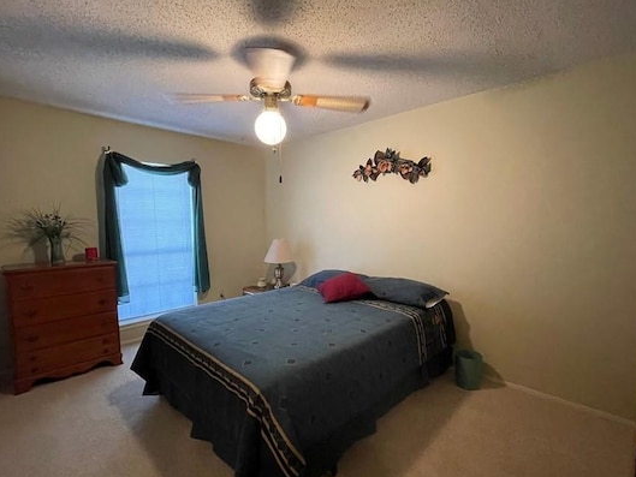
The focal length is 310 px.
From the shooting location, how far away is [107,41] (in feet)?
5.73

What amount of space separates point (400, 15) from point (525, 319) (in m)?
2.17

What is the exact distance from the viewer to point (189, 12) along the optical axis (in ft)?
4.92

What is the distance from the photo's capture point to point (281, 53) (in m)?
1.76

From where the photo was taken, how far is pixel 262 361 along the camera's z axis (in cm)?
161

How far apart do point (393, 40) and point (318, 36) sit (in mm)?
414

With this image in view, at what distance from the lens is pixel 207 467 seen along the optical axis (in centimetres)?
162

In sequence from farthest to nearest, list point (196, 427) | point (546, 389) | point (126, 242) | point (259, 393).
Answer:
1. point (126, 242)
2. point (546, 389)
3. point (196, 427)
4. point (259, 393)

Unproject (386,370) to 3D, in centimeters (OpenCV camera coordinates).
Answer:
(43, 84, 193)

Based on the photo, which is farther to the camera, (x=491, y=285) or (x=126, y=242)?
(x=126, y=242)

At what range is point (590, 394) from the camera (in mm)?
2033

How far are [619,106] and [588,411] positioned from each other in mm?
1974

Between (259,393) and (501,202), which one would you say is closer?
(259,393)

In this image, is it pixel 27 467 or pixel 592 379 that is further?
pixel 592 379

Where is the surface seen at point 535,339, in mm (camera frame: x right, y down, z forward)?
(1604, 748, 2243)

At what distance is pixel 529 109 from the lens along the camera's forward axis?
7.29 feet

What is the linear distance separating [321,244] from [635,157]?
2718mm

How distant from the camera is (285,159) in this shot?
13.6 ft

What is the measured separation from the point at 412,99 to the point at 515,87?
726 mm

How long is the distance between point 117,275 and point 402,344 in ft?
8.92

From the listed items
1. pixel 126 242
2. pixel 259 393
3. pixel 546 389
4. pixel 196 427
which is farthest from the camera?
pixel 126 242

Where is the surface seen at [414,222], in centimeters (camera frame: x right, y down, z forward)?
(90, -14, 289)

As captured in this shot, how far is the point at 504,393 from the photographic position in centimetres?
228
